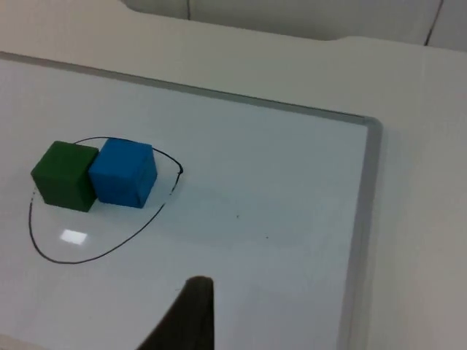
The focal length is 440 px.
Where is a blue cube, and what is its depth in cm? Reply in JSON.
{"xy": [122, 171], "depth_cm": 44.0}
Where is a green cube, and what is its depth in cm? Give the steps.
Position in the image: (60, 176)
Edges: (60, 206), (70, 144)
Size in pixels = sqrt((70 - 60)**2 + (206 - 144)**2) = 63 px
Real size ~ 6.7 cm
Distance from the camera = focal length * real size / size in pixels = 440 * 6.7 / 63 = 46.8 cm
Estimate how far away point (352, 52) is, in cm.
69.2
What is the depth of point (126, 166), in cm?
44.5
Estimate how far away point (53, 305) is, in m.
0.408
